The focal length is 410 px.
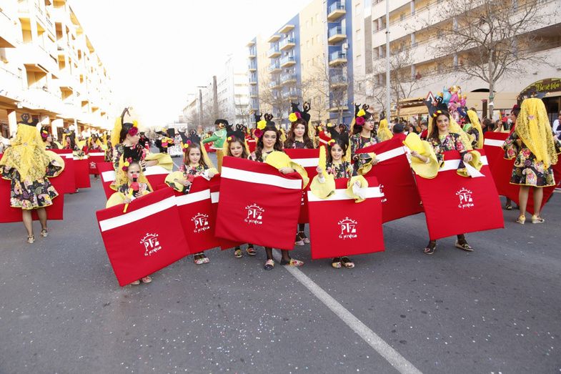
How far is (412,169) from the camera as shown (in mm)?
5297

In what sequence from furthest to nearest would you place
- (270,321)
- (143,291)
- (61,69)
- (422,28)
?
(61,69)
(422,28)
(143,291)
(270,321)

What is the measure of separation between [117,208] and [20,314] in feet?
4.49

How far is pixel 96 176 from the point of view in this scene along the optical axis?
1816cm

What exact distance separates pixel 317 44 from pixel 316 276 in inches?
2145

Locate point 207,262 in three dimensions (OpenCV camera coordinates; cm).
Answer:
(-97, 101, 543)

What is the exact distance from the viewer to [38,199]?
708cm

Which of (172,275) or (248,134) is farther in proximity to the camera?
(248,134)

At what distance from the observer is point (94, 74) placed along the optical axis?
68.9m

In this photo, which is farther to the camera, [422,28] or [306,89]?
[306,89]

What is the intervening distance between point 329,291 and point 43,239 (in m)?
5.37

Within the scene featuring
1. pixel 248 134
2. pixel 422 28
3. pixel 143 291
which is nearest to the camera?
pixel 143 291

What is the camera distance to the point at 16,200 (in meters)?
6.95

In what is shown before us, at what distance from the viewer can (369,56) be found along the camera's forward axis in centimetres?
4225

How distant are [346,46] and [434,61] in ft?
50.1

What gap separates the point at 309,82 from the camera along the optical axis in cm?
4700

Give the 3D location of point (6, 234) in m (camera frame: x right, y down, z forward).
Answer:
(-5.15, 0.90, 7.68)

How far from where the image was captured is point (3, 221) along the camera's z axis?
7.20 m

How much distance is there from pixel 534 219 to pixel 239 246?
495 centimetres

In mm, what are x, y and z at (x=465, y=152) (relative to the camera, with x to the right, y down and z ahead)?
(2341, -434, 5164)

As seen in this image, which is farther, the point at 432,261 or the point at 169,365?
the point at 432,261

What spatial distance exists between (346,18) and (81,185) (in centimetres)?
4238

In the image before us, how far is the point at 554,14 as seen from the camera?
21406 millimetres
